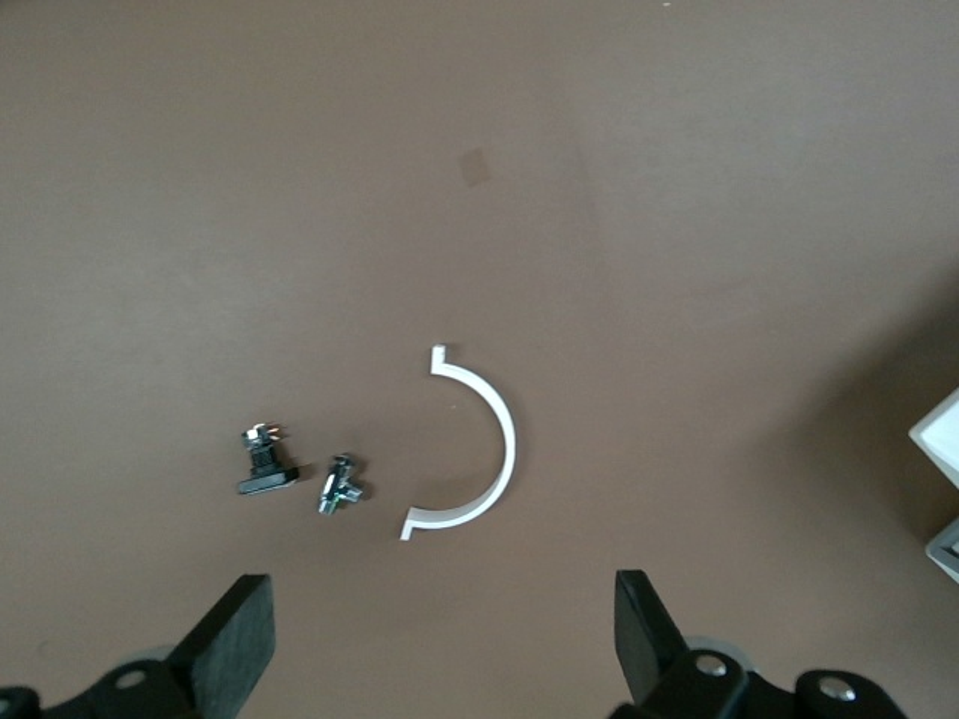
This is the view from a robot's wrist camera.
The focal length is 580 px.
(1) Tell me the sideways distance I'd have to cover to line up with the white curved strip. Answer in centimetres. Just the number. Count right as positive.
Solution: -5
(2) How far in the gripper's pointing direction does the white curved strip lie beyond the fingertips? Answer in centimetres. Just the number.
Solution: 39
